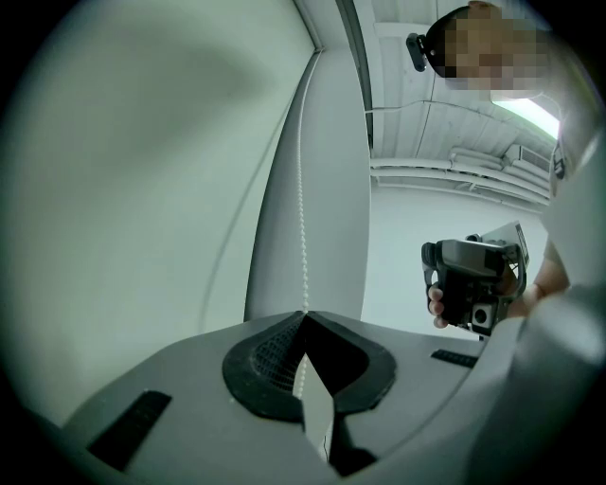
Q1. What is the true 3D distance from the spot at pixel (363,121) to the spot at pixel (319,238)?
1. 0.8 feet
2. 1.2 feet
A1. 1

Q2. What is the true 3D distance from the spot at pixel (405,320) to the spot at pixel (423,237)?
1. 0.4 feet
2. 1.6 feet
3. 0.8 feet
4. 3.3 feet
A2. 4

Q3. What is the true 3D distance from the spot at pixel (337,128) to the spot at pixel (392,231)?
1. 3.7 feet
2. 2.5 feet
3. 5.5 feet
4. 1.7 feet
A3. 3

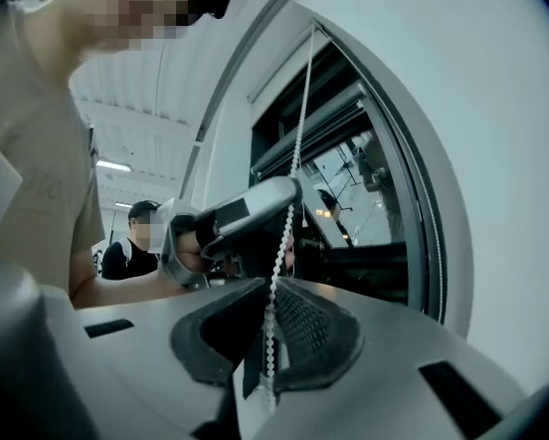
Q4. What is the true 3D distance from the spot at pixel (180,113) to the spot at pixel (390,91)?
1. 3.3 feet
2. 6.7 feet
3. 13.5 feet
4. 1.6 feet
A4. 2

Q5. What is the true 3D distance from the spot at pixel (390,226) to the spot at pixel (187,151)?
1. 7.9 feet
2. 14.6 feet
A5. 1

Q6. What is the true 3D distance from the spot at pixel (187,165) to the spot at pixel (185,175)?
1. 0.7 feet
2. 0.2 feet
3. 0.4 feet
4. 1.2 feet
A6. 4

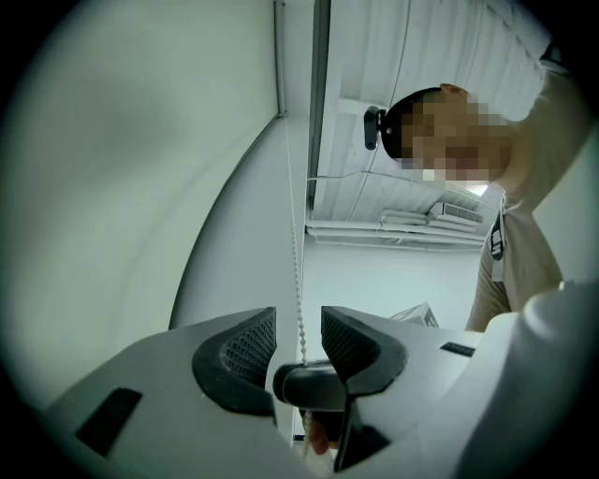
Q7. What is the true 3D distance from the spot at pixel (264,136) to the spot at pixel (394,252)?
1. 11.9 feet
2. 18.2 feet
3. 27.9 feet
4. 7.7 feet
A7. 4

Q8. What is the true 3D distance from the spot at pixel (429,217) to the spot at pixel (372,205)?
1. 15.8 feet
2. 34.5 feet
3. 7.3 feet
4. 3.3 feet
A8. 4

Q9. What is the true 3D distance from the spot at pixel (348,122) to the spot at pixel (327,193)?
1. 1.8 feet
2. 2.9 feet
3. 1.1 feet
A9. 2

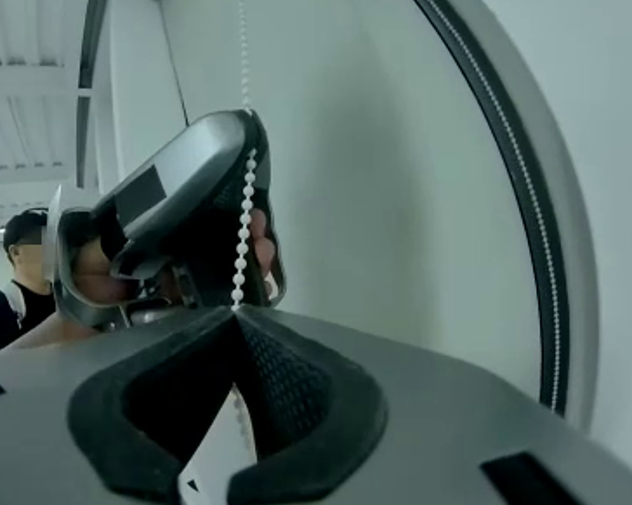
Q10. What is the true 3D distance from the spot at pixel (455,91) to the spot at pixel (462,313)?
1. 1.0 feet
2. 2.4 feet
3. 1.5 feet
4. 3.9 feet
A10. 1

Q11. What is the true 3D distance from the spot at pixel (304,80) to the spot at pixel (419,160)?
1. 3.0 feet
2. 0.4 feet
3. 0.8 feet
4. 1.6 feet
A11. 3

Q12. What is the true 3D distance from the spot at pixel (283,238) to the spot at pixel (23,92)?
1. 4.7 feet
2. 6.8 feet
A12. 2

